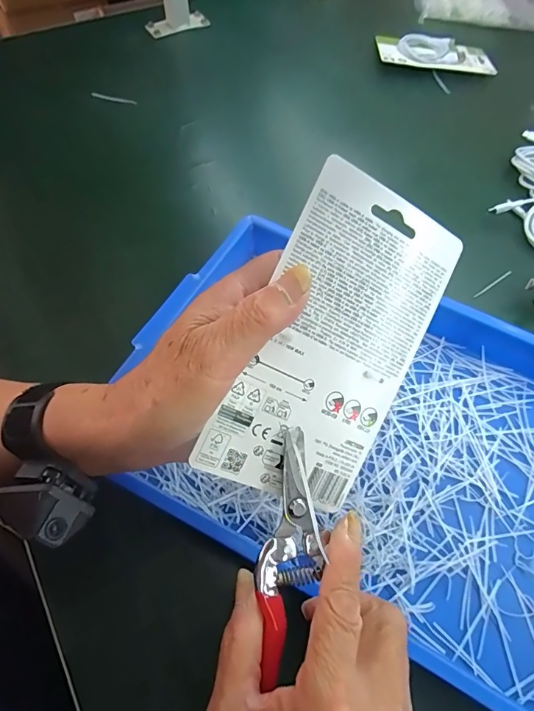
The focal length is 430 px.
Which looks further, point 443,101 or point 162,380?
point 443,101

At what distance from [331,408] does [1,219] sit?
45.6cm

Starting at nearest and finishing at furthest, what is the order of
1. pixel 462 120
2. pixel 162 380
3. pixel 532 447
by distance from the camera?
1. pixel 162 380
2. pixel 532 447
3. pixel 462 120

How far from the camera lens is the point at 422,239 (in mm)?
242

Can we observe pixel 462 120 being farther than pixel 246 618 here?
Yes

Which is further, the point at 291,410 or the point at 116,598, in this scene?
the point at 116,598

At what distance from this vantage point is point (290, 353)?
22.8cm

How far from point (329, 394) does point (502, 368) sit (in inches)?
9.94

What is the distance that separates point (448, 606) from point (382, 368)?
0.654 feet

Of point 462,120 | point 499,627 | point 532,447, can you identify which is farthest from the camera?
point 462,120

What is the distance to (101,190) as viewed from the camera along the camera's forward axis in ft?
1.669

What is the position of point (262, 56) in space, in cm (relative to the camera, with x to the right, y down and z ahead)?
(-0.7, -44.6, 63.5)

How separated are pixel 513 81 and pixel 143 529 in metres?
0.753

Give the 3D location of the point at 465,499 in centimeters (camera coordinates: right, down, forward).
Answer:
(16.2, 11.8, 34.6)

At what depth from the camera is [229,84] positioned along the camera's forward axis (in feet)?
2.005

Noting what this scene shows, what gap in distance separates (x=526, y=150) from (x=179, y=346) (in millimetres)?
553

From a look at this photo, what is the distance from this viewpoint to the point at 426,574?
1.050 feet

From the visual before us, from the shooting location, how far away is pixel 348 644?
7.63 inches

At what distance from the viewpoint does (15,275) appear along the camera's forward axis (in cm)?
45.3

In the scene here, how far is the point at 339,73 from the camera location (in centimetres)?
62.4

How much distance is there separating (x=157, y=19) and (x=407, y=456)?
750 mm

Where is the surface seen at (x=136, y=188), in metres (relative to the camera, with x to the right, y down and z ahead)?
(-0.155, -0.199, 0.506)

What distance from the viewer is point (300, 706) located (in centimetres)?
18.1
